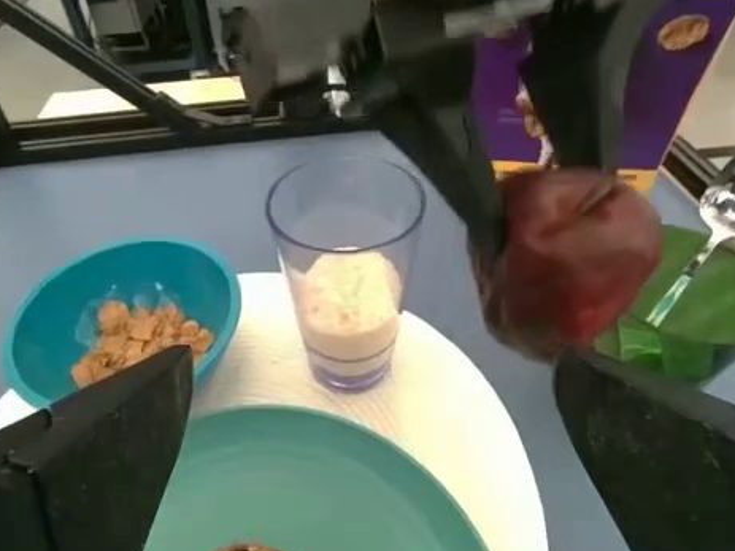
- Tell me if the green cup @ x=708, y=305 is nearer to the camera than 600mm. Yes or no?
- yes
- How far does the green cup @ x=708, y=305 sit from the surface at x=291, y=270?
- 238mm
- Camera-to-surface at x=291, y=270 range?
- 272mm
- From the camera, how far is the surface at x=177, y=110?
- 560mm
